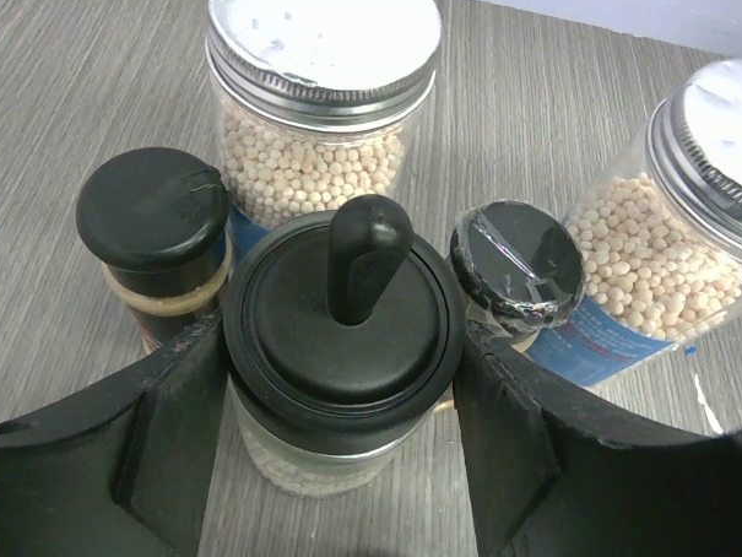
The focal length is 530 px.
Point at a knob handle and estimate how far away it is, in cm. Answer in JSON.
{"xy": [371, 226], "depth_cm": 9.8}
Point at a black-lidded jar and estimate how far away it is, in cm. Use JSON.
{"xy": [345, 326], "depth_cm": 12.8}
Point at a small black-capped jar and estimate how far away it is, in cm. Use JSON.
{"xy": [514, 257], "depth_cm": 15.2}
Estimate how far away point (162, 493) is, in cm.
9.5
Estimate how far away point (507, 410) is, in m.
0.094
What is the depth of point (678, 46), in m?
0.397
